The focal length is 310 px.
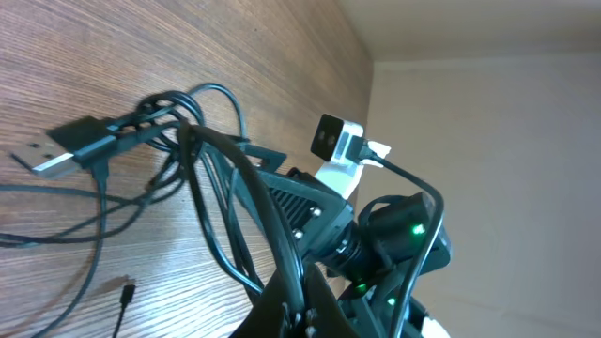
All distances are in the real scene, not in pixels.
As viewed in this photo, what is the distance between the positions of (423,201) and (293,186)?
5.38 inches

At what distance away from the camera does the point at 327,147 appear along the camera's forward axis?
0.278 metres

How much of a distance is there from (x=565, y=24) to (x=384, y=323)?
73.8cm

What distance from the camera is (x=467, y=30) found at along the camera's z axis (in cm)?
69.3

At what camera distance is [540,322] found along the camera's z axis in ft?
2.320

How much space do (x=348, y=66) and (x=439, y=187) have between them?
0.406 meters

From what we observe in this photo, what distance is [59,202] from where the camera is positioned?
23.5 cm

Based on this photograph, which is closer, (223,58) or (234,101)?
(223,58)

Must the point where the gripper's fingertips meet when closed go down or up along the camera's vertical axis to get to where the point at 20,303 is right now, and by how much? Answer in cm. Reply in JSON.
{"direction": "down", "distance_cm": 6.4}

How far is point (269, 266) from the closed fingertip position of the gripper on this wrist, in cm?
44.8

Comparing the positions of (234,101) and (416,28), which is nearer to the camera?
(234,101)

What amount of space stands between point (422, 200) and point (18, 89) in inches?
12.81

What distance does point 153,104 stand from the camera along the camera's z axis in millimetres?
287

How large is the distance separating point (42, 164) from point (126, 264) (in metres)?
0.119

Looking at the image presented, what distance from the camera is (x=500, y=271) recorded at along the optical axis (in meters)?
0.750

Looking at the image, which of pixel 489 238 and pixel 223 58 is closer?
pixel 223 58

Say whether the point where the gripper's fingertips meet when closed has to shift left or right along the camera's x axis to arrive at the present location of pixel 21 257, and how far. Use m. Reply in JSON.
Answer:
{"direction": "left", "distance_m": 0.202}

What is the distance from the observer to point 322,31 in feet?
1.955

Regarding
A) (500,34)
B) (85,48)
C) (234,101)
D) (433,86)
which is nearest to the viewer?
(85,48)

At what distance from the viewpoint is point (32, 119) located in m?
0.215

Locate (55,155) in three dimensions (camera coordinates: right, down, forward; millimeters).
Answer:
(-181, -11, 222)

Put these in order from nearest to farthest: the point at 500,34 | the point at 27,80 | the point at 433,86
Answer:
the point at 27,80 → the point at 500,34 → the point at 433,86

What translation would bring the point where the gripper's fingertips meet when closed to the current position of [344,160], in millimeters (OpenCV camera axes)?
(39, -42, 175)

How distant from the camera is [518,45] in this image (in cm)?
72.4

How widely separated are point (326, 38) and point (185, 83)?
37.9cm

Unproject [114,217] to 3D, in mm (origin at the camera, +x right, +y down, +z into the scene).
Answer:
(-170, 43, 275)

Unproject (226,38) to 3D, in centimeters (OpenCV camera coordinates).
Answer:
(-9.2, -16.2, 37.4)
